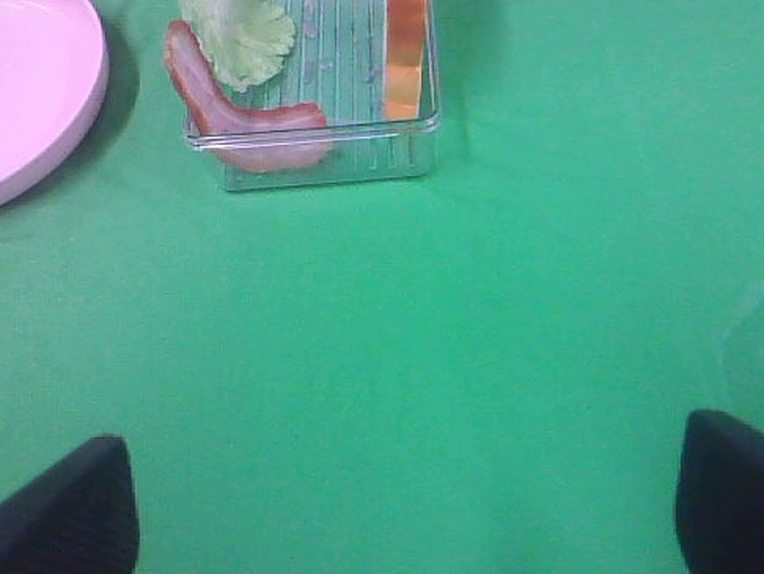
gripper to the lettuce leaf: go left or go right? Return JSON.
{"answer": "left"}

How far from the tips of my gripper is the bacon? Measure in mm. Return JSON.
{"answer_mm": 337}

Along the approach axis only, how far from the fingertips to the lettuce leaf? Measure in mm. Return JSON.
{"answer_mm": 408}

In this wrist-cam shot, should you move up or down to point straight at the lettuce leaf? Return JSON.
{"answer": "up"}

